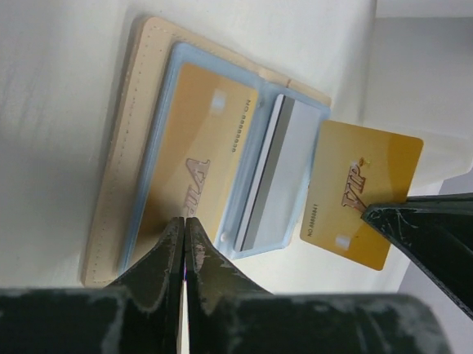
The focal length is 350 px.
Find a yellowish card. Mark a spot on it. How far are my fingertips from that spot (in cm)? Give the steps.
Where the fingertips would meet: at (184, 224), depth: about 14.9 cm
Yellowish card: at (365, 161), depth: about 20.1 cm
Forward = object depth - fingertip depth = 20.1 - 14.9 = 5.2 cm
Right of the fingertips: about 10.3 cm
Down from the fingertips: about -3.0 cm
Straight-line distance = sqrt(forward^2 + right^2 + down^2) = sqrt(5.2^2 + 10.3^2 + (-3.0)^2) = 11.9 cm
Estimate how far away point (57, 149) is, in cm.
11.4
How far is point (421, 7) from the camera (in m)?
0.216
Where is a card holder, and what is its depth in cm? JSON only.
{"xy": [161, 34], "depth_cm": 12.0}
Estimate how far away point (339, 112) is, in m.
0.250
